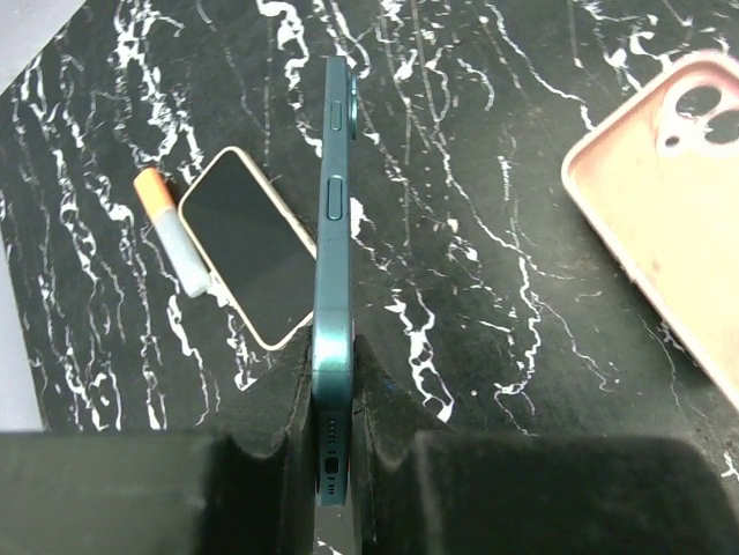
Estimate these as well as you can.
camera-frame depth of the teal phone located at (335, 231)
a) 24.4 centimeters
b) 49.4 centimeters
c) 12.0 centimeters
c
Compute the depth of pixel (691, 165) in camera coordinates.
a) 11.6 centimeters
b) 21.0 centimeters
b
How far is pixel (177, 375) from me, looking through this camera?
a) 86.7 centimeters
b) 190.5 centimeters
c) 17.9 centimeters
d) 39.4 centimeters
d
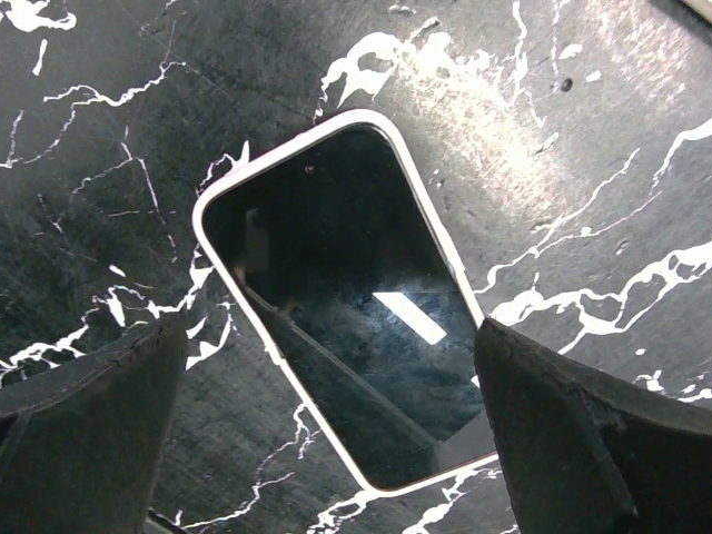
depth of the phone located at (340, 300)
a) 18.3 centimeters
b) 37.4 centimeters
a
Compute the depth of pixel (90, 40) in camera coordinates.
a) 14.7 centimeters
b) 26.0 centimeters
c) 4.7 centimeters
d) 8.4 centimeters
a
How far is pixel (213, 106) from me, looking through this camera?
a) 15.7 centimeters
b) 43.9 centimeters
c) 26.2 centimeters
a
